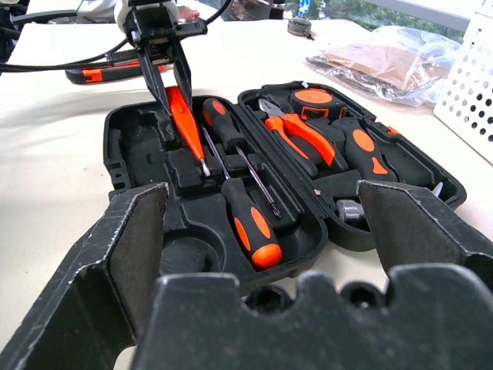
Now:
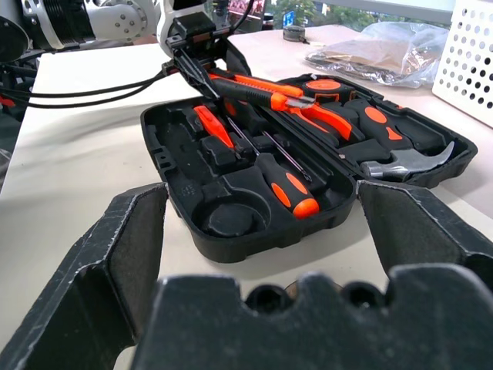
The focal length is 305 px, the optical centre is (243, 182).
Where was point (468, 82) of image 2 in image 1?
[472, 109]
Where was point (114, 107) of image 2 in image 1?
[88, 99]
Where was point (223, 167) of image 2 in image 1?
[186, 190]
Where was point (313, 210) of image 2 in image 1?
[273, 260]
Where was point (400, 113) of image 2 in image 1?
[390, 140]
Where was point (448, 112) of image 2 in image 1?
[446, 140]
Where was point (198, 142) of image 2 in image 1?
[165, 155]
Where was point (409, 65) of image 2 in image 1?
[412, 81]
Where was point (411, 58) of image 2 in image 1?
[416, 74]
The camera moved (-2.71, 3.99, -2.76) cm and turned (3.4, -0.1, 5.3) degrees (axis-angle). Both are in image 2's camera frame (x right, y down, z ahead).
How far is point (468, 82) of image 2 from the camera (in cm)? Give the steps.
Match in image 1: (472, 109)
Lens distortion: small
Without the rotation = (472, 109) rotated by (-3.4, 0.1, -5.3) degrees = (463, 107)
Disparity in y = 107 − 82 = 25 px
Pixels from centre = 107 − 182 = -75 px
Depth = (focal length × move down − pixels from centre × move ahead) ÷ disparity = (305 × 3.99 − (-75) × (-2.76)) ÷ 25 = (1216.95 − 207) ÷ 25 = 1009.95 ÷ 25 = 40.4 cm
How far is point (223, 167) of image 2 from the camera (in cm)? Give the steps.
Match in image 1: (186, 190)
Lens distortion: small
Without the rotation = (186, 190) rotated by (-3.4, 0.1, -5.3) degrees = (188, 213)
Disparity in y = 213 − 167 = 46 px
Pixels from centre = 213 − 182 = 31 px
Depth = (focal length × move down − pixels from centre × move ahead) ÷ disparity = (305 × 3.99 − 31 × (-2.76)) ÷ 46 = (1216.95 − (-85.56)) ÷ 46 = 1302.51 ÷ 46 = 28.3 cm
